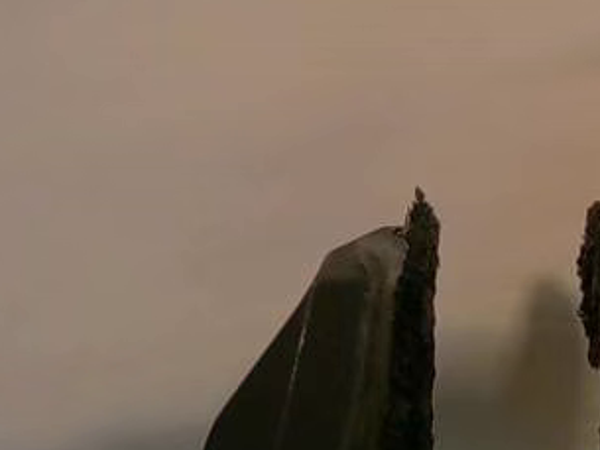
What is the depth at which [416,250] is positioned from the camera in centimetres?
8.8

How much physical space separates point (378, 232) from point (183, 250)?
0.198 ft

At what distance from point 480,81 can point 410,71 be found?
1.3cm

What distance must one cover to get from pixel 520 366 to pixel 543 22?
65 millimetres

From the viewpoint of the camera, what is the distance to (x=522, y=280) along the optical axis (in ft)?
0.405

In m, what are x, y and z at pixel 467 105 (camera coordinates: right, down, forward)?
(0.030, -0.021, 0.140)

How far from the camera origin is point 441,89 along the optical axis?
0.468 ft

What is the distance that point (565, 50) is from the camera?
0.140 m

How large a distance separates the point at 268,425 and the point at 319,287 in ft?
0.052

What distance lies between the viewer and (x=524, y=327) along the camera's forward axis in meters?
0.122

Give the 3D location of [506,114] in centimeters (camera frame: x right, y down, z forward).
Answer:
(3.6, -1.9, 13.7)

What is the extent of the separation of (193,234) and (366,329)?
0.075 metres

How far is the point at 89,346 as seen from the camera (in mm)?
144

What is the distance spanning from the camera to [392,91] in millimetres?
145

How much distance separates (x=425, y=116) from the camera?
0.141m

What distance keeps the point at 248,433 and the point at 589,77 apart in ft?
0.324

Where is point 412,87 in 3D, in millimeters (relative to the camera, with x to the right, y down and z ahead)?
(21, -25, 144)

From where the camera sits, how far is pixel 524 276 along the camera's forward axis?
0.406ft
